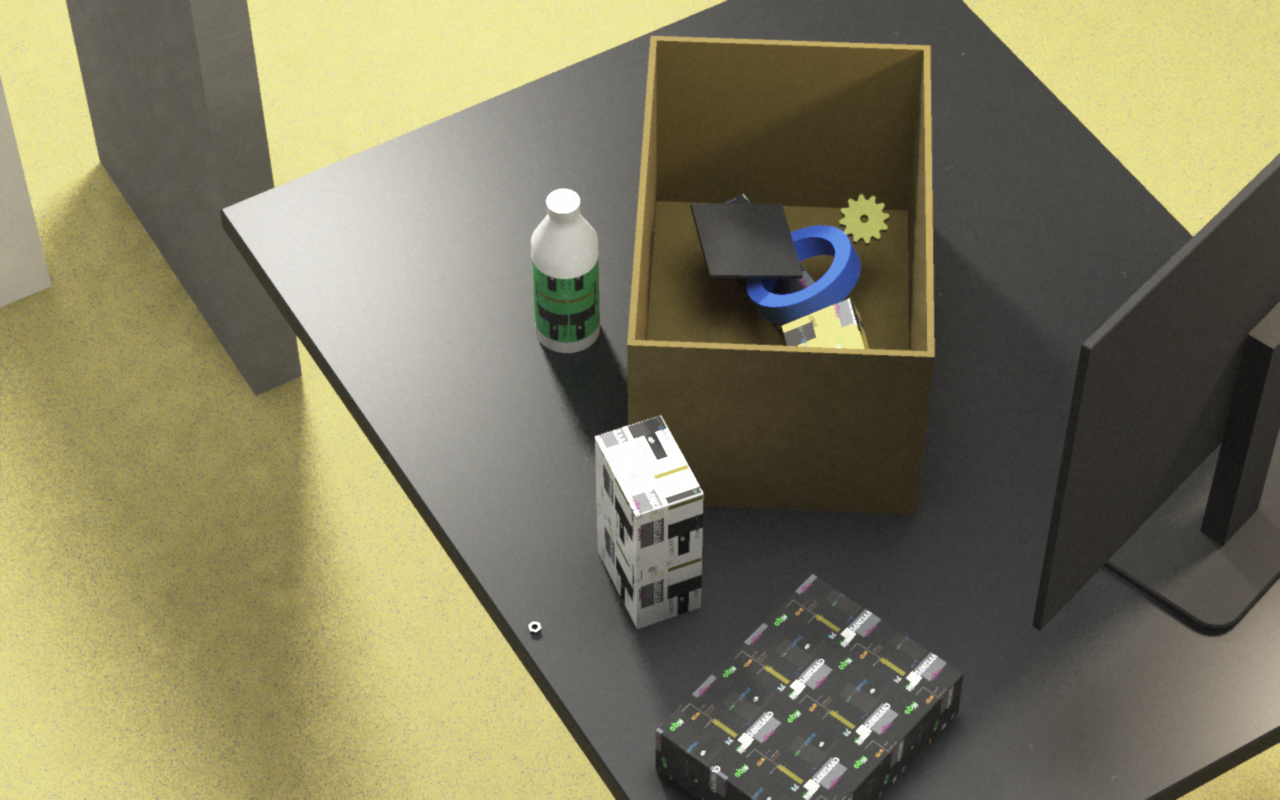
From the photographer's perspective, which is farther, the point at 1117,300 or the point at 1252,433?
the point at 1117,300

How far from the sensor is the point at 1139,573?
255.4cm

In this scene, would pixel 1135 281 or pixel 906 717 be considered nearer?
pixel 906 717

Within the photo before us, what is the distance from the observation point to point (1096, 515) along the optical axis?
2318 mm

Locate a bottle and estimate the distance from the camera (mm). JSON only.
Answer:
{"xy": [565, 276], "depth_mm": 2649}

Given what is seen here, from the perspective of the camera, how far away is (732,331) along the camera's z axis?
2745 millimetres

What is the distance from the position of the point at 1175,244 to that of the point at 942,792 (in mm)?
678

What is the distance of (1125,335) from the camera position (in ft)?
7.010

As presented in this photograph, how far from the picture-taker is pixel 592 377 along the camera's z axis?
2.713 m

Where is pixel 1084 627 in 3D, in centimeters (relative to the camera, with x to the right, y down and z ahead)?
(38.9, 19.9, 252.9)

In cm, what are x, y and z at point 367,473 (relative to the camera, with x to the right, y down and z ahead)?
(-35.6, 9.6, 377.0)

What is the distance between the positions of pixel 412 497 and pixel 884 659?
0.481 m

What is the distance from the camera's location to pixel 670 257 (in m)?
2.806

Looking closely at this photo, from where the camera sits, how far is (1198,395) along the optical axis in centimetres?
236.3

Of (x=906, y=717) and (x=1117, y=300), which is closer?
(x=906, y=717)

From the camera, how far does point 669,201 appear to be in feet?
9.359

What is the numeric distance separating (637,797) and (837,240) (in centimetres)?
58.0

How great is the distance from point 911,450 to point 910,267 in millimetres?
279

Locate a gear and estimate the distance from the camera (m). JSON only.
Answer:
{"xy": [866, 211], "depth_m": 2.692}
